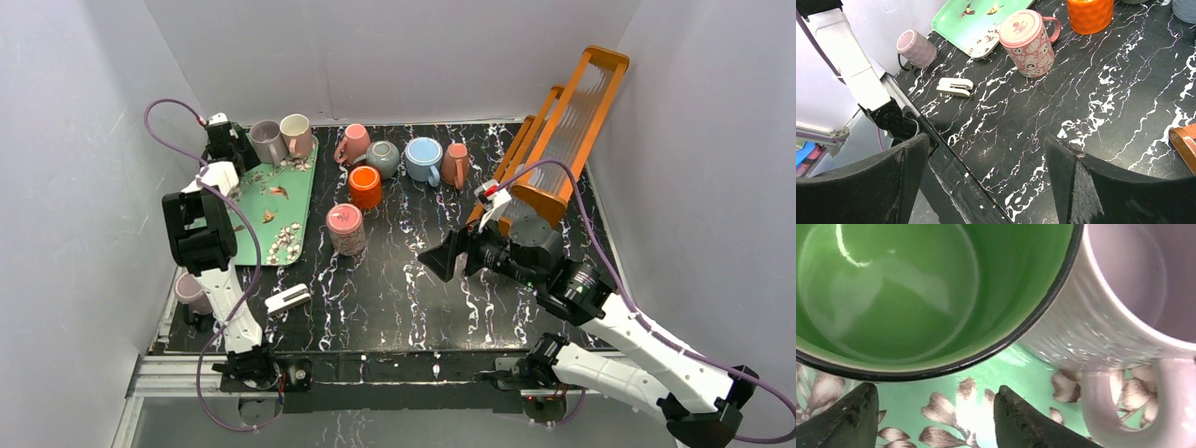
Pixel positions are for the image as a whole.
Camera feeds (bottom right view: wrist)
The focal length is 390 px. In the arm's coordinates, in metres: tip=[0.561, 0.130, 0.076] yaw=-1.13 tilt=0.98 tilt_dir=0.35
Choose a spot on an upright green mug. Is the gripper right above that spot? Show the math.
Upright green mug: pixel (873, 246)
Going straight down, the gripper lands at: (923, 391)
Gap right in the image ≈ -0.025 m
Gap up in the image ≈ 0.060 m
Image right, in the arm's axes = (cos(yaw), sin(yaw)) = (cos(-1.13), sin(-1.13)) = (0.427, -0.904)
Image up, in the arm's axes = (-sin(yaw), cos(yaw)) = (0.904, 0.427)
Move = gap right × image right + gap up × image up = -0.025 × (0.427, -0.904) + 0.060 × (0.904, 0.427) = (0.044, 0.048) m
New position = tip + move = (0.561, 0.130) + (0.044, 0.048) = (0.605, 0.178) m
Length of the move = √(0.044² + 0.048²) = 0.065 m
Lined up (within 0.02 m)? 0.065 ≥ 0.02, so no
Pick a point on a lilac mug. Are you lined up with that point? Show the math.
Lilac mug: pixel (1193, 246)
Going straight down, the gripper lands at: (923, 391)
Gap right in the image ≈ 0.127 m
Gap up in the image ≈ 0.070 m
Image right, in the arm's axes = (cos(yaw), sin(yaw)) = (cos(-1.13), sin(-1.13)) = (0.427, -0.904)
Image up, in the arm's axes = (-sin(yaw), cos(yaw)) = (0.904, 0.427)
Move = gap right × image right + gap up × image up = 0.127 × (0.427, -0.904) + 0.070 × (0.904, 0.427) = (0.118, -0.085) m
New position = tip + move = (0.561, 0.130) + (0.118, -0.085) = (0.679, 0.045) m
Length of the move = √(0.118² + (-0.085)²) = 0.145 m
Lined up (within 0.02 m)? 0.145 ≥ 0.02, so no
